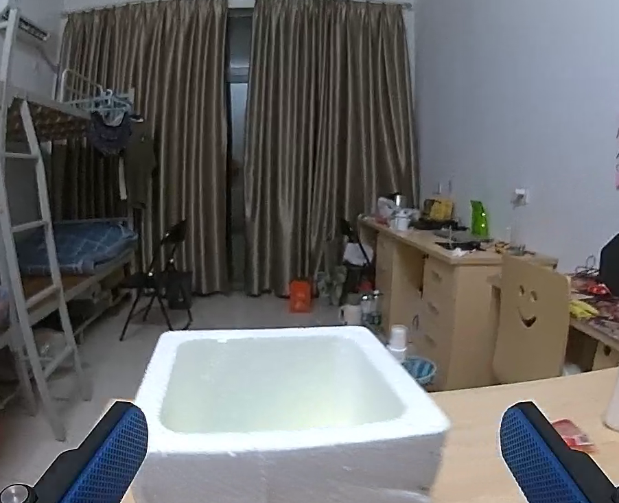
the depth at the surface at (474, 350)? Round it. Answer: Approximately 6 ft.
the depth at the surface at (491, 263)? Round it. Answer: Approximately 5 ft.
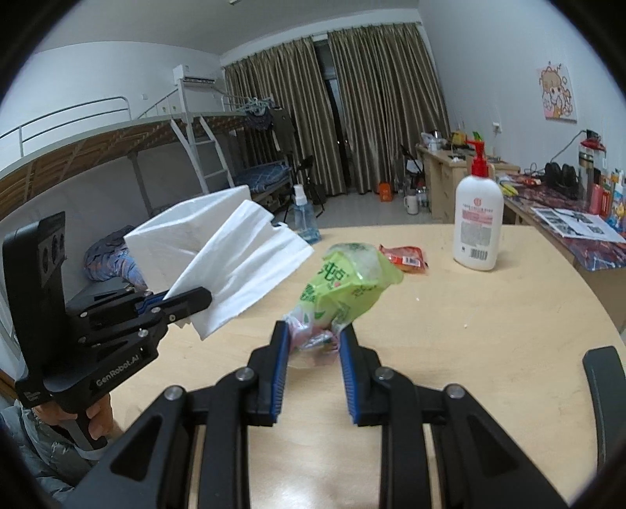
the depth at the surface at (330, 127)? Round it. Answer: Approximately 10 ft.
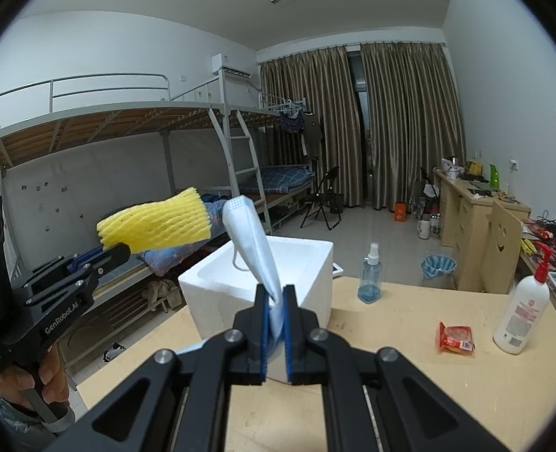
the depth at the surface at (104, 347)? Round it. Answer: Approximately 3 ft.
